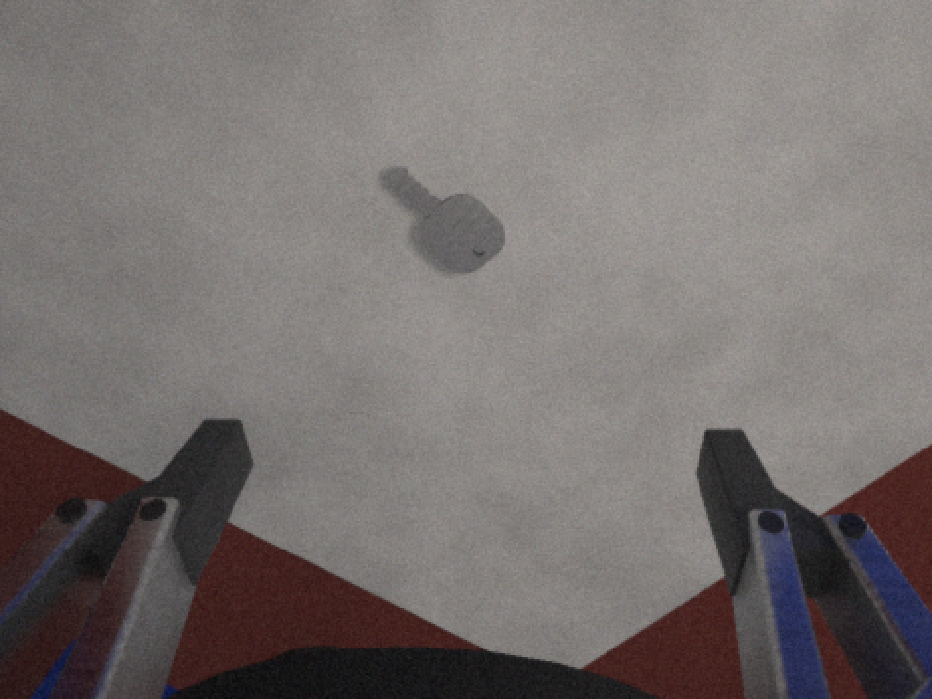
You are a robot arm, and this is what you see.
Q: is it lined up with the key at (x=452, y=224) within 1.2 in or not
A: yes
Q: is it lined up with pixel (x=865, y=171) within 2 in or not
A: no
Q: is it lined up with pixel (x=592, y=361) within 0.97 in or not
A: no
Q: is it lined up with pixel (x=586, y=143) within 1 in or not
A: no
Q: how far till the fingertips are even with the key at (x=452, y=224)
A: about 9.0 cm
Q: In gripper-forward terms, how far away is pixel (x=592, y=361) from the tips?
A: about 9.0 cm
